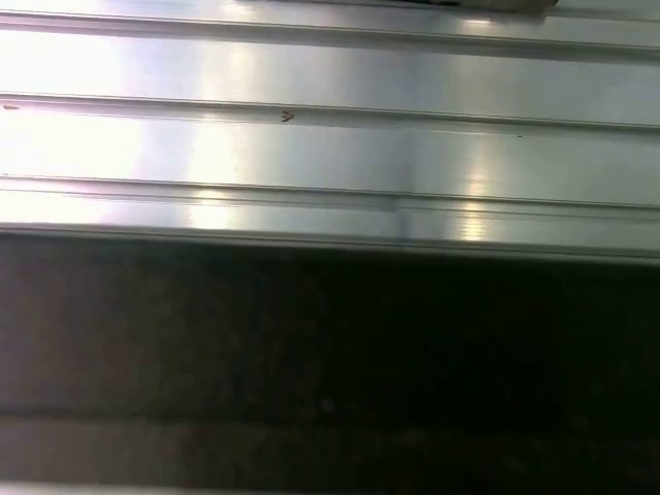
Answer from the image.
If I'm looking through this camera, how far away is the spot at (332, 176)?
20.0 cm

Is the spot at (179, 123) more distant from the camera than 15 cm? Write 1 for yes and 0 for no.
1

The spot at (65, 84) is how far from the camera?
19.5 cm

